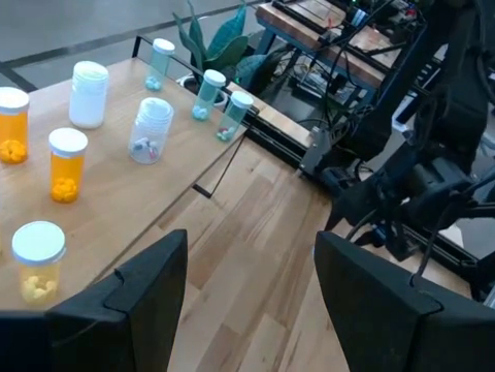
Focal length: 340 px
Tell me the actual length of the white bottle. Report lengths in meters. Leave out the unit.
0.067
How wide does the hand have to open to take the white bottle? Report lengths in meters. Leave out the unit.
0.033
Find the distance between the white bottle and the camera. Report lengths in meters. Leave out the unit.
0.326
I'd like the distance from the camera to the shelf board. Report lengths in meters. Leave out the unit.
0.303
